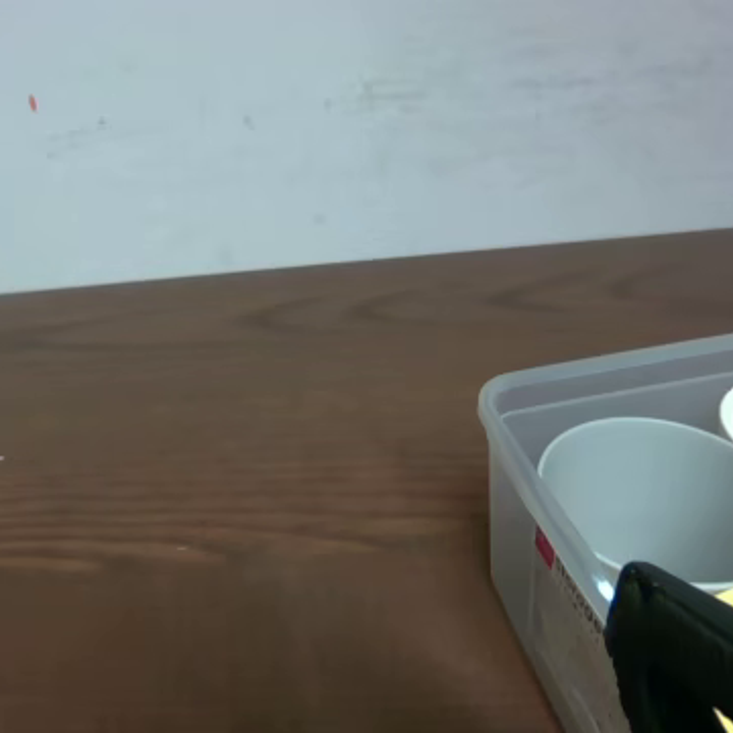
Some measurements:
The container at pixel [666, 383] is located 23.9 centimeters from the end effector's fingertips.
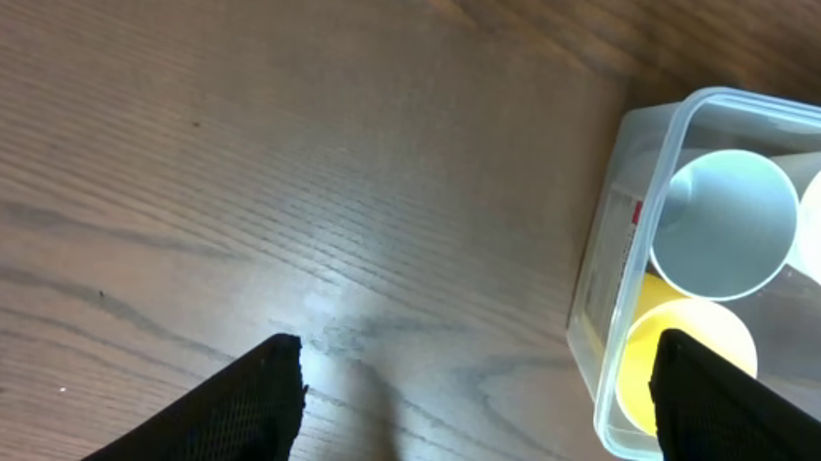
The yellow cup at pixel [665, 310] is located 22.3 centimeters from the end effector's fingertips.
